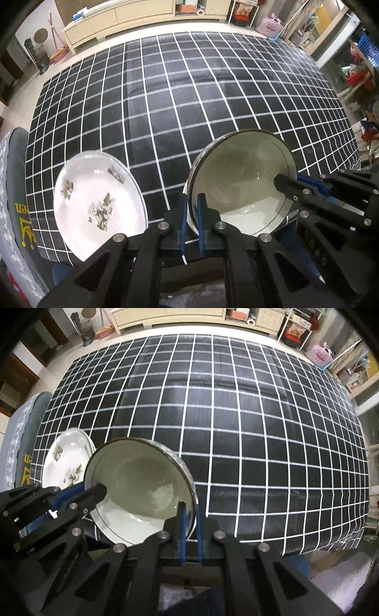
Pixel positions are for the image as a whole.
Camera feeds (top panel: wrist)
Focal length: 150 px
In this image, which is closer: the deep white bowl at (x=244, y=189) or the table at (x=190, y=94)?
the deep white bowl

Need to know if point (x=187, y=134) is further from the camera than point (x=266, y=64).
no

Give me the depth of point (x=301, y=128).
25.9 cm

